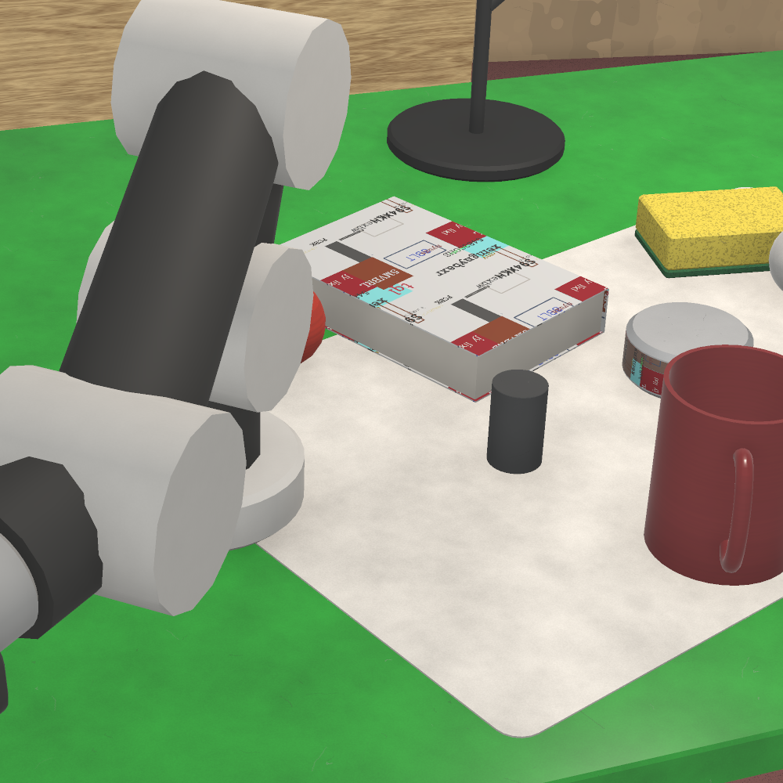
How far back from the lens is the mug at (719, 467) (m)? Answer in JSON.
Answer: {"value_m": 1.07}
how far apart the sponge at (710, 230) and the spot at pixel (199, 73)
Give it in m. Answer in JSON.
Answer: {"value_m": 0.52}
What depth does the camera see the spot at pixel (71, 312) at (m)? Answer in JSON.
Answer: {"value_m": 1.36}
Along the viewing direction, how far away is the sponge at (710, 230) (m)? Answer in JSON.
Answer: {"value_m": 1.43}
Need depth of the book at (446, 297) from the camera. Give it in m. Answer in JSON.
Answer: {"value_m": 1.32}
